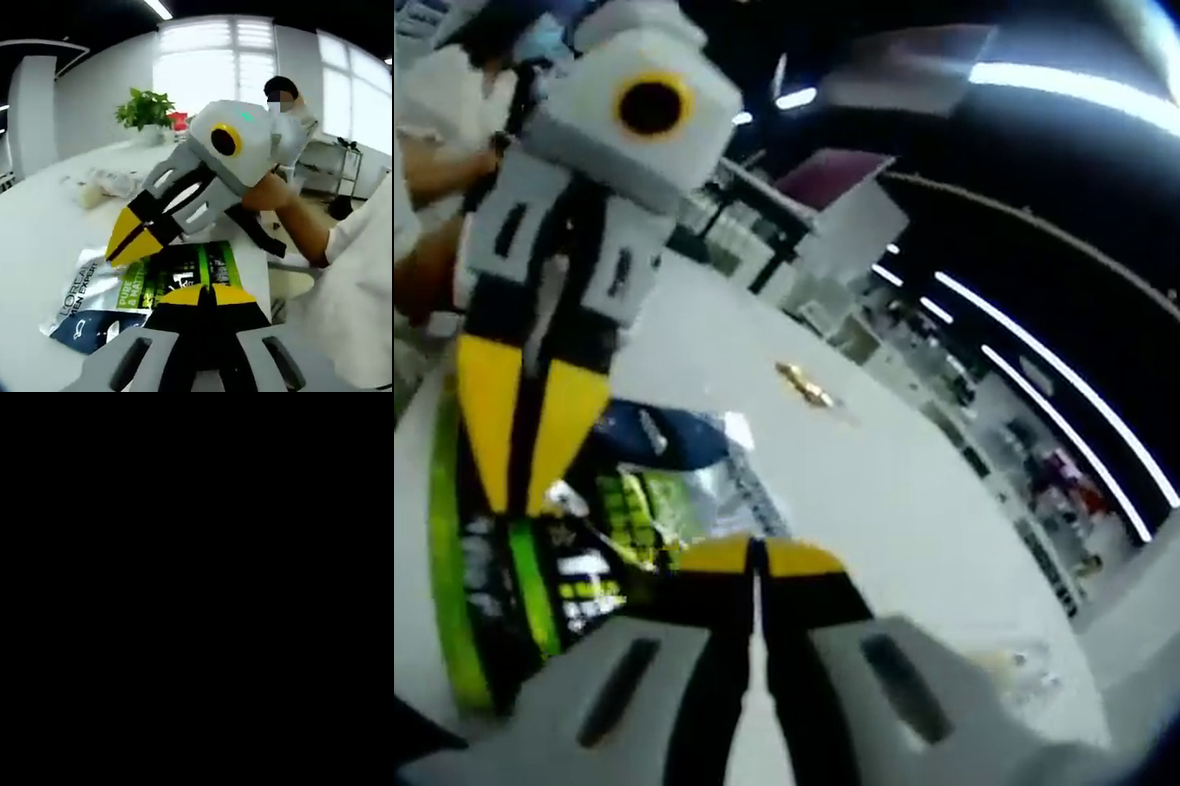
The distance between the lens and the spot at pixel <1015, 451> is 4055 millimeters.
A string stretched from the pack at <506, 574> to the spot at pixel <699, 251> would measure 537 millimeters.
Comparing the pack at <506, 574> and the sachet at <709, 488>, the smaller distance from the camera belongs to the pack.
By my estimate, the spot at pixel <645, 286> is 130 millimeters from the camera.
The distance between the lens and the spot at pixel <969, 577> is 307 millimeters.
For the spot at pixel <527, 557> versus the spot at pixel <1038, 400>, the deeper object is the spot at pixel <1038, 400>.
